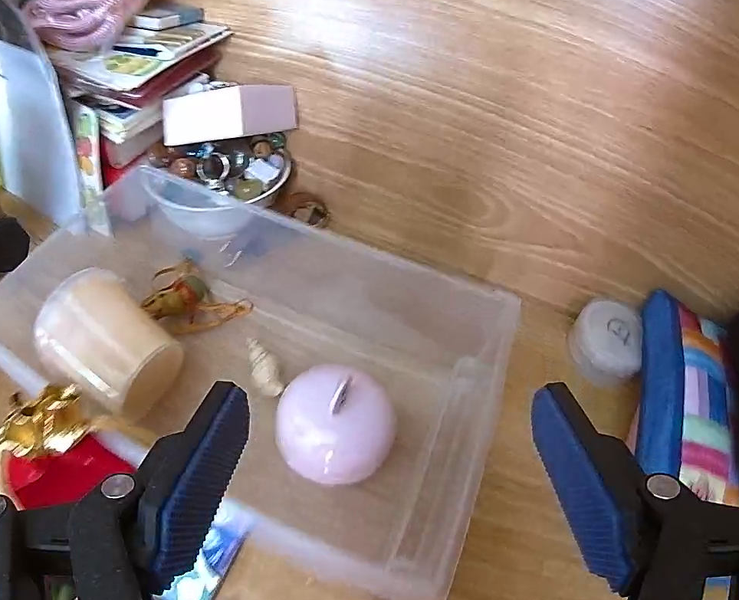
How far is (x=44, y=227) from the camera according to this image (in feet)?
1.089

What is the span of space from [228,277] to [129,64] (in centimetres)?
16.4

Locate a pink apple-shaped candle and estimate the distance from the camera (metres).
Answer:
(336,424), 0.222 metres

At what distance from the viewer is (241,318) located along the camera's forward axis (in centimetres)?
30.9

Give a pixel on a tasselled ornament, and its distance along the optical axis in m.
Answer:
(188, 297), 0.291 m

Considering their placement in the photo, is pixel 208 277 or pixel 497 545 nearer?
pixel 497 545

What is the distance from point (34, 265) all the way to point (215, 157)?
14.8 cm

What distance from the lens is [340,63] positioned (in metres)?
0.303

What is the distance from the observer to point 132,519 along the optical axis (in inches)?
2.70

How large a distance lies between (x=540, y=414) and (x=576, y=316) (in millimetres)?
283

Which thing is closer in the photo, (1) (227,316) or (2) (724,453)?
(2) (724,453)

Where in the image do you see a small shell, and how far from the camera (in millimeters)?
(263,365), 270 millimeters

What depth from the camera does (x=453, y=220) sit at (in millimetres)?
350

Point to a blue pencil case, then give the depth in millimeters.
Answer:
(691, 399), 231 millimeters

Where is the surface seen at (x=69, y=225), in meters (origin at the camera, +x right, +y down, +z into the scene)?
(-0.179, -0.041, 0.239)

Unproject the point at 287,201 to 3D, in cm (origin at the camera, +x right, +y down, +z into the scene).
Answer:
(-6.8, -8.0, 37.8)

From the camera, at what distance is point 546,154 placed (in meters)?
0.289

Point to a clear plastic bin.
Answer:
(472, 376)

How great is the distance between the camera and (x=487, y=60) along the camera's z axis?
264mm

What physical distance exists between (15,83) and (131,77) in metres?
0.126

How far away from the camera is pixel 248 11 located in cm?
29.8

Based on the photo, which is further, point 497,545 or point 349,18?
point 349,18
